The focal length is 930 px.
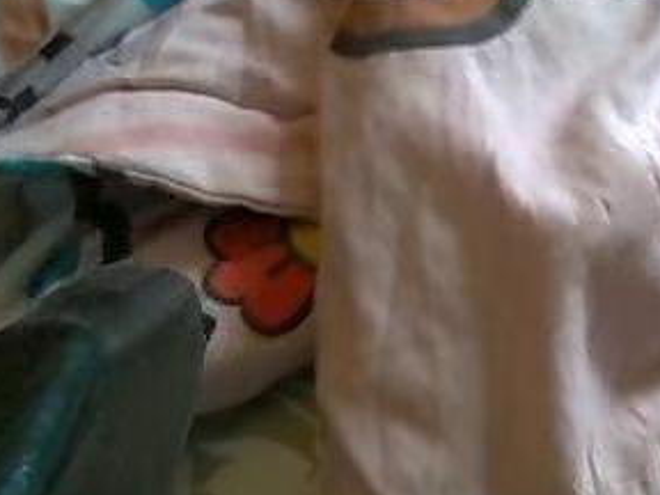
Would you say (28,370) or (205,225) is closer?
(28,370)

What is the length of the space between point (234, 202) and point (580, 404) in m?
0.140

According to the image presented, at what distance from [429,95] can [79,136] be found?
124 millimetres

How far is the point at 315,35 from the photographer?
0.364 metres

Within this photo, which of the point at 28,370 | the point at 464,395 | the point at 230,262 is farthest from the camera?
the point at 230,262

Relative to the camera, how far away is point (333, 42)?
1.086ft

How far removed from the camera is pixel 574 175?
0.281 meters

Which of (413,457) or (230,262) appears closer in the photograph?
(413,457)

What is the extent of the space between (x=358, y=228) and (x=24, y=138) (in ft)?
0.423

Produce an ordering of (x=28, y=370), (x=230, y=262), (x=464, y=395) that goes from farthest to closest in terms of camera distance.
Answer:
(x=230, y=262)
(x=464, y=395)
(x=28, y=370)

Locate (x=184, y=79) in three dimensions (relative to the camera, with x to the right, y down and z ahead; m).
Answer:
(-0.054, -0.063, 0.362)

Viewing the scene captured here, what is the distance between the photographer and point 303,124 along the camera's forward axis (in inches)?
13.25

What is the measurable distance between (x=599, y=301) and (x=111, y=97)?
19.6 centimetres

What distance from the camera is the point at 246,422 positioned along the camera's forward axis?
0.332 meters

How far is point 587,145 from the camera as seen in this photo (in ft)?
0.948

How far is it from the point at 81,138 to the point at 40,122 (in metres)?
0.030

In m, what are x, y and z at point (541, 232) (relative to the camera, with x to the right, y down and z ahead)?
(0.063, -0.004, 0.270)

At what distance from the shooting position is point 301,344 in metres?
0.318

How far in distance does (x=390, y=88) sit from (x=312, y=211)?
51 mm

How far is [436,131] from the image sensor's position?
0.960ft

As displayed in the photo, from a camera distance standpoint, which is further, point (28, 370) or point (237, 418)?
point (237, 418)

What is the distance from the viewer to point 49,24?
43.0 cm

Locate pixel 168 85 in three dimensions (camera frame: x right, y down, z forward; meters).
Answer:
(-0.060, -0.060, 0.363)
